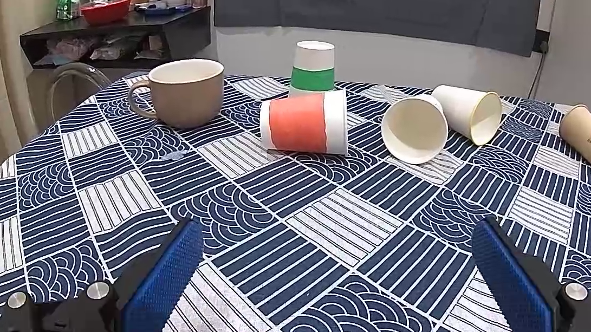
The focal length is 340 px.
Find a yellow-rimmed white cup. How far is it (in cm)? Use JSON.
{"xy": [469, 111], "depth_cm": 39.9}
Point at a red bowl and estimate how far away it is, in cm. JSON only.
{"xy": [106, 13], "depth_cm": 76.8}
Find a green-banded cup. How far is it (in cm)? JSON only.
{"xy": [313, 67], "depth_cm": 45.0}
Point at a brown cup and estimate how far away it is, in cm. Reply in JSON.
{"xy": [587, 135], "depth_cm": 39.5}
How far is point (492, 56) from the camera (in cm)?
110.5
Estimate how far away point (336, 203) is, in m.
0.296
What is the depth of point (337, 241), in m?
0.253
